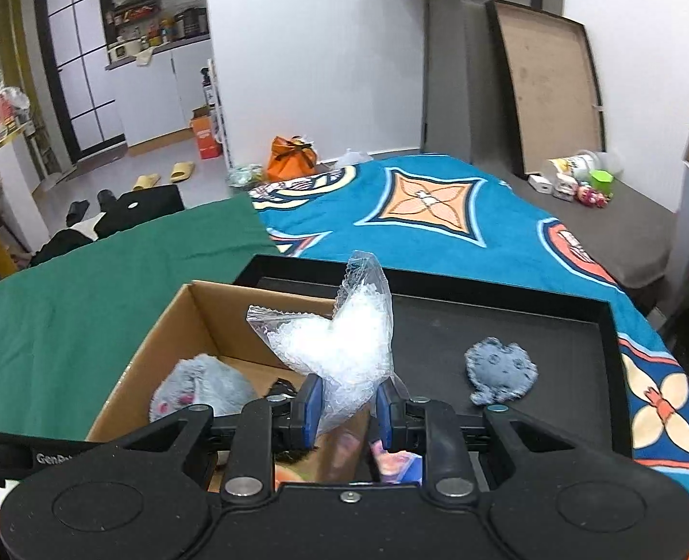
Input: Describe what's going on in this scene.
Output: A black gripper with blue fingertips is holding a clear plastic bag of white material above an open cardboard box. A black tray with a fuzzy grey-blue toy sits beside it, on green and blue patterned cloth. Behind are a room with slippers on the floor, an orange bag and a kitchen-like counter.
Input: Compare the blue patterned blanket at column 437, row 210 with the spot at pixel column 55, row 153: which one is closer to the camera?
Output: blue patterned blanket at column 437, row 210
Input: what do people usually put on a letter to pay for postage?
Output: a stamp
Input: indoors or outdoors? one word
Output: Indoors
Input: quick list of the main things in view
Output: gripper, bag of white stuff, cardboard box, black tray, plush toys, patterned cloth, slippers
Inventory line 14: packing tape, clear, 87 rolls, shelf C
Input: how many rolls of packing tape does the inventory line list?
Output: It lists 87 rolls of clear packing tape.
